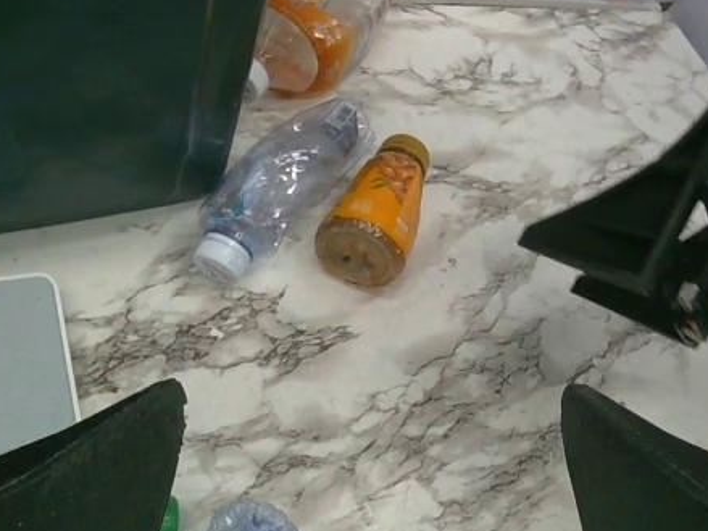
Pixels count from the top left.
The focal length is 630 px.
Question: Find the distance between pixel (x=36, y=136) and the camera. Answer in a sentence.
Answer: That's 33.0 cm.

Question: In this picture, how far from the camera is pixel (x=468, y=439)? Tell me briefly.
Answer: Around 40.6 cm.

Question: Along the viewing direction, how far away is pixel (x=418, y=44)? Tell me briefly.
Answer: Roughly 60.8 cm.

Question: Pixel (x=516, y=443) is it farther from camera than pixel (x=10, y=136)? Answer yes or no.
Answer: yes

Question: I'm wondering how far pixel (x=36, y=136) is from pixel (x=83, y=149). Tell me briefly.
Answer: Somewhere around 2.5 cm.

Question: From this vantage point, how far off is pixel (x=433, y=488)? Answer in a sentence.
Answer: It's roughly 38.2 cm from the lens.

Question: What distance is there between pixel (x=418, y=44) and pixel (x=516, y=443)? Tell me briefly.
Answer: About 38.3 cm apart.

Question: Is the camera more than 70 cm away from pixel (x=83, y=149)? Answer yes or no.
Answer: no

